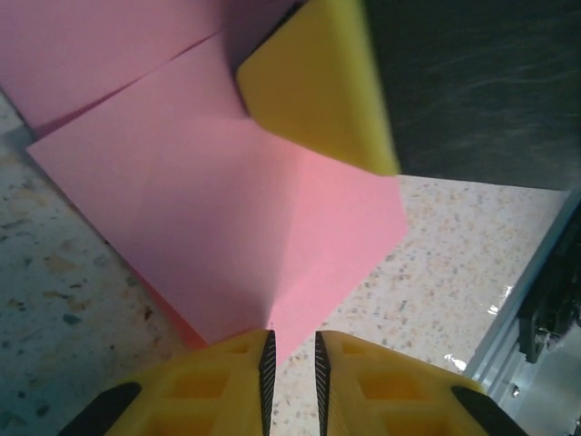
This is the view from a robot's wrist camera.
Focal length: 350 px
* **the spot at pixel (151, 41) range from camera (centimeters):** 7
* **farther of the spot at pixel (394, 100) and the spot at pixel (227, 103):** spot at pixel (227, 103)
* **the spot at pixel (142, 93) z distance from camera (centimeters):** 7
